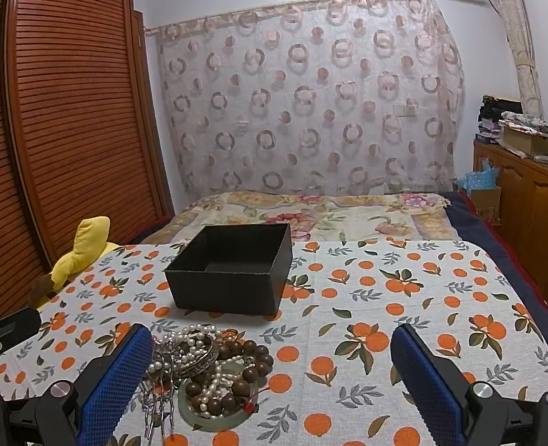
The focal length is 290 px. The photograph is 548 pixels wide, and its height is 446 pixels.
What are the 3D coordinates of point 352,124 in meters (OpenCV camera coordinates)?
(0.568, -0.721, 2.003)

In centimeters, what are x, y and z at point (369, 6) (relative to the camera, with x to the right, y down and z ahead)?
(68.8, -158.5, 162.3)

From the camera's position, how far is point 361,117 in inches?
77.63

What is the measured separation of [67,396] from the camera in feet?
0.18

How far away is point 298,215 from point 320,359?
112.7 centimetres

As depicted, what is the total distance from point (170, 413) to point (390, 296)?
0.866ft

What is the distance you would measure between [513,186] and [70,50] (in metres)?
2.30

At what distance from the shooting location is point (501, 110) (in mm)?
1452

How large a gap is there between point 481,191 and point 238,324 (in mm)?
1795

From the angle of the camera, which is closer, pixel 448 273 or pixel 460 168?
pixel 448 273

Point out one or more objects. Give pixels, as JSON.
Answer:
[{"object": "black box", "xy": [233, 268]}]

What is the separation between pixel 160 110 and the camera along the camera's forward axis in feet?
7.10

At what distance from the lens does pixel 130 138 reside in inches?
47.89

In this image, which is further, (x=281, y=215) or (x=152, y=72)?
(x=152, y=72)

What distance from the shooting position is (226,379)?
0.733 feet

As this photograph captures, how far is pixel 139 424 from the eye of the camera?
188mm

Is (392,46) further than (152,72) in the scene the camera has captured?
No

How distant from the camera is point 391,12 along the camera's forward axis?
1601 mm
